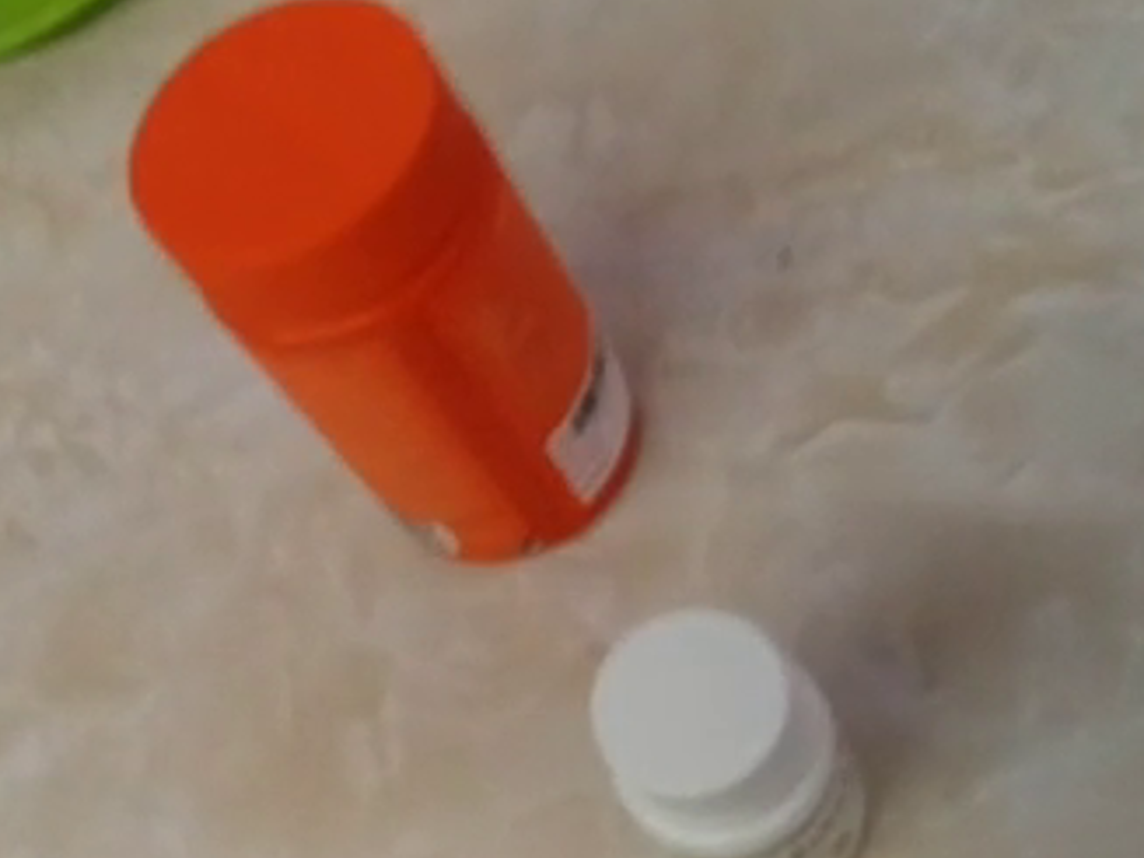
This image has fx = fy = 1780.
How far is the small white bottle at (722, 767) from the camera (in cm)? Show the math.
Real span ~ 3.2 cm
Edge pixels: (654, 836), (810, 680)
Span in the image = sqrt((810 - 654)**2 + (836 - 680)**2) = 221 px
Depth = focal length * real span / span in the image = 1780 * 3.2 / 221 = 25.8 cm
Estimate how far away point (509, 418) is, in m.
0.296
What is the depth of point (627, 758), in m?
0.248
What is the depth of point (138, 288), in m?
0.410
